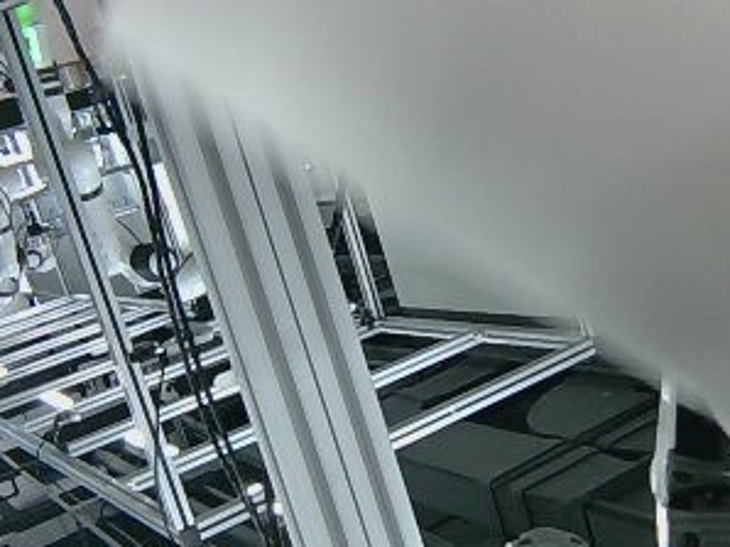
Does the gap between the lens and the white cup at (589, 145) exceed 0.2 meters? No.
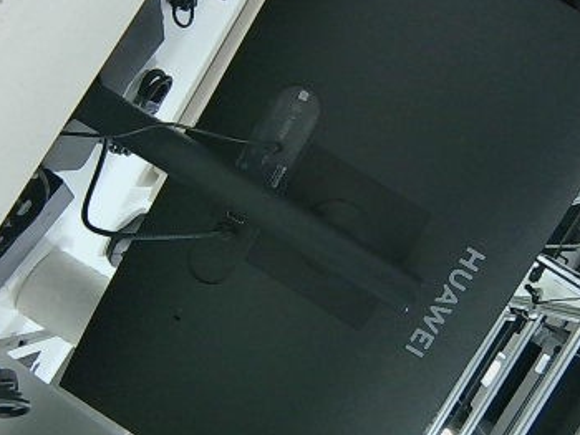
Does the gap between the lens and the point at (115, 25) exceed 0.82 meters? No.
